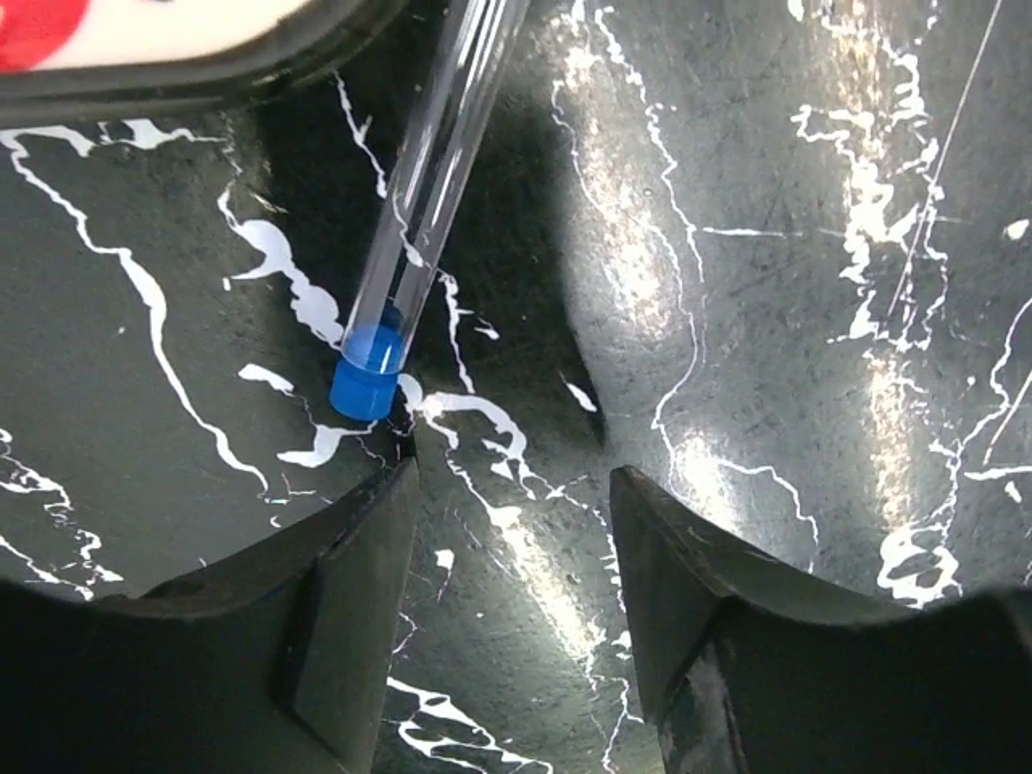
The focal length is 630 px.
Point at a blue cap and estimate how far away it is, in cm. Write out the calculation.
Position in the image: (363, 391)
Opposite edges: (355, 420), (379, 326)
Size in the image = sqrt((379 - 355)**2 + (420 - 326)**2) = 97 px
Actual size ~ 2.1 cm
Distance = focal length * actual size / size in the image = 630 * 2.1 / 97 = 13.6 cm
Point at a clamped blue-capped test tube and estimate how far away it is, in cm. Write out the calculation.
Position in the image: (449, 120)
Opposite edges: (387, 191), (453, 214)
Size in the image = sqrt((453 - 387)**2 + (214 - 191)**2) = 70 px
Actual size ~ 1.3 cm
Distance = focal length * actual size / size in the image = 630 * 1.3 / 70 = 11.7 cm
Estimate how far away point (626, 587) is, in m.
0.132
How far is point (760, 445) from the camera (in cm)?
16.2
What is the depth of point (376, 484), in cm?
12.3
